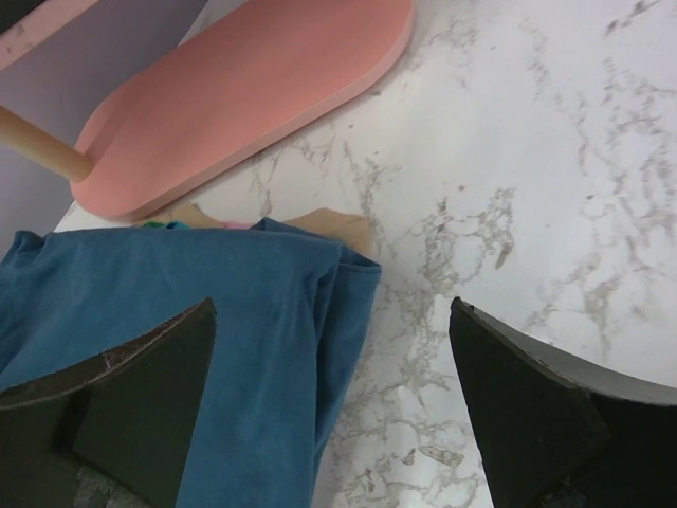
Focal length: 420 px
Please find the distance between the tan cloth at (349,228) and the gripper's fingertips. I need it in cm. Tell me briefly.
About 17.1 cm straight-line.

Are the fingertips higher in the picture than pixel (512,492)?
Yes.

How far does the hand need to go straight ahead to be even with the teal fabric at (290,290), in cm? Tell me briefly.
4.7 cm from the fingertips.

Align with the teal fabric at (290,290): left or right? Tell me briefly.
Left, as far as I can tell.

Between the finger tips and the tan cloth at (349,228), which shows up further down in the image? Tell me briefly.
The finger tips are further down in the image.

